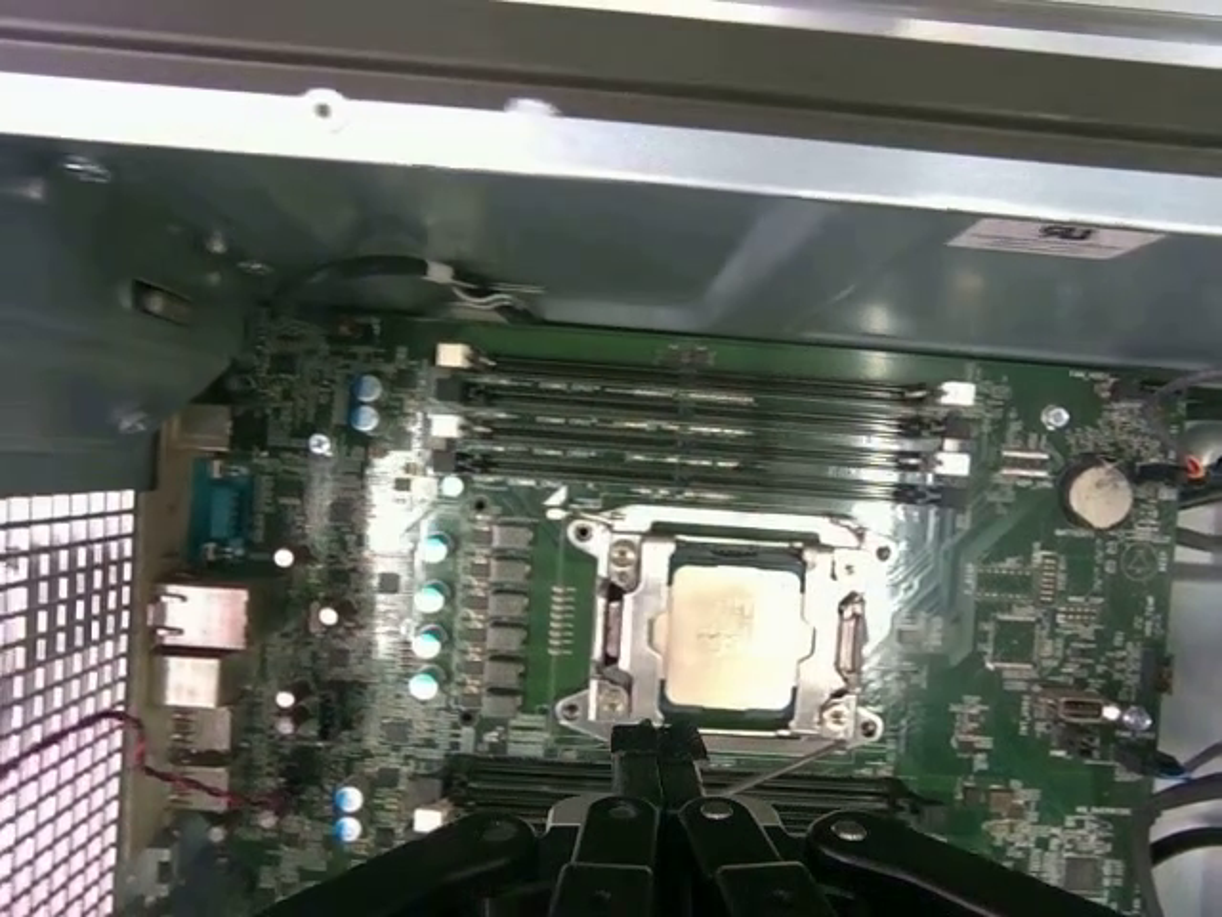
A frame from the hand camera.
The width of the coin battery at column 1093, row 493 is 0.9 inches.
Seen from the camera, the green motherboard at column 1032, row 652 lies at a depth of 9.5 inches.
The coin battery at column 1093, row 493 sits 9.3 inches from the camera.
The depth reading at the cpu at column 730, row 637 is 9.1 inches.
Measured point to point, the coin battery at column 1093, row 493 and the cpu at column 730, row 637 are 4.8 inches apart.
